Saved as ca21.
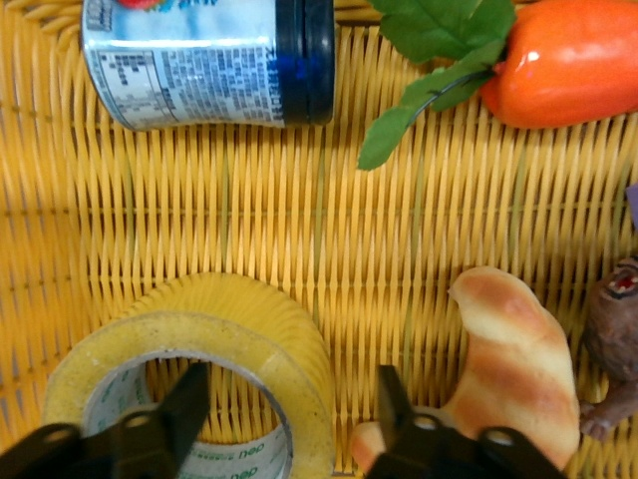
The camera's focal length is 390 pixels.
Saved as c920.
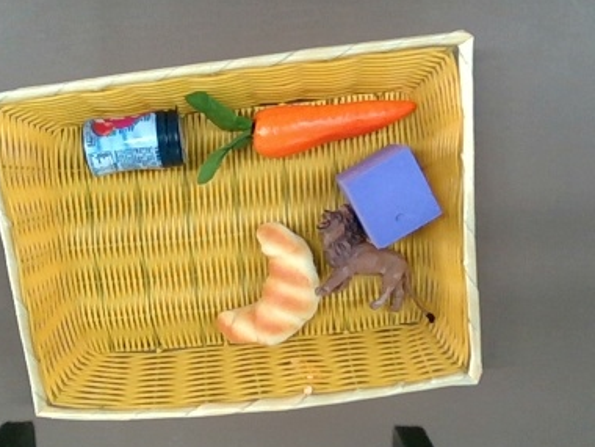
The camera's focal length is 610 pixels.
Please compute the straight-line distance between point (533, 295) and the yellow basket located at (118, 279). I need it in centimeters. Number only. 38.7
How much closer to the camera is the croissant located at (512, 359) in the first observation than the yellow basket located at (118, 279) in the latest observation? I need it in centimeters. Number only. 39.7
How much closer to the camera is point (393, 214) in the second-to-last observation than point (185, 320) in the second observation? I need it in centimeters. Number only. 38.9
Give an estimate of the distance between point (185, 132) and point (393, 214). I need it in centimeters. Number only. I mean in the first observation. 10.0
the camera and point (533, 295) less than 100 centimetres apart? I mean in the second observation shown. yes
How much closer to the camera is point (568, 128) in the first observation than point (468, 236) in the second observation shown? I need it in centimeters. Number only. 32.9
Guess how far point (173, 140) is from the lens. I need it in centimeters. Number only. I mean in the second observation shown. 48.6
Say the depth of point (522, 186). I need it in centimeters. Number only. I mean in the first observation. 17.0
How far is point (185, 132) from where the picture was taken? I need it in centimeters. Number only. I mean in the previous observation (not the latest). 17.2
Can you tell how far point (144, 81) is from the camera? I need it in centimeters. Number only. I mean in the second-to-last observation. 12.2
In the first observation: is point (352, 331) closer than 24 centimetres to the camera yes
